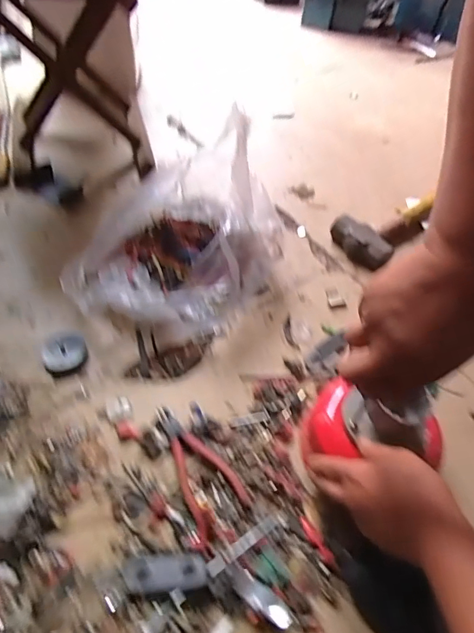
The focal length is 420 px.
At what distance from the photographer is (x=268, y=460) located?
49.7 centimetres

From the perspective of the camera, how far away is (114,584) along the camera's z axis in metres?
0.41

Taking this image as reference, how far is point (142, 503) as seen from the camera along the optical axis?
461mm

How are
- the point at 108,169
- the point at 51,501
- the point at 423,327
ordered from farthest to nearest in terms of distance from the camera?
the point at 108,169
the point at 51,501
the point at 423,327

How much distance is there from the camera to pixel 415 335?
27.6cm

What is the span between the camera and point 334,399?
50.9 cm

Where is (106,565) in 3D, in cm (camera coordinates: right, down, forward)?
(-13.2, 25.0, 42.6)

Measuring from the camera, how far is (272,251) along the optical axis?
688 millimetres

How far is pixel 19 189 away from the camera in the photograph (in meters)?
0.77

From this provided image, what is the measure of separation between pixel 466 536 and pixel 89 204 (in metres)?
0.72

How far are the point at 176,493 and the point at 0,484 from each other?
19.2cm

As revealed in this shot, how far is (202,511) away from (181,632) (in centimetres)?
10.7

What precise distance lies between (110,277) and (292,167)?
0.53m

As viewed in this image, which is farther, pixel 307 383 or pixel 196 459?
pixel 307 383

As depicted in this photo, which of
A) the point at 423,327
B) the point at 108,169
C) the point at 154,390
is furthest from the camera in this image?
the point at 108,169

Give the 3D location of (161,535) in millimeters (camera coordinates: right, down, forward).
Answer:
(-78, 228, 441)

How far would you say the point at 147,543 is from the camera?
43.7 centimetres

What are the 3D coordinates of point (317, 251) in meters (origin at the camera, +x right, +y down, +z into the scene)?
(0.142, -0.114, 0.748)

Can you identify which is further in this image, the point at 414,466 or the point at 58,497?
the point at 58,497

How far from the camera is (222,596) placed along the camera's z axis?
16.22 inches

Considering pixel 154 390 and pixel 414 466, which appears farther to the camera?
pixel 154 390

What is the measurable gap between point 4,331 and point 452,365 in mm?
557

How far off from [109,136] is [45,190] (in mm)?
185
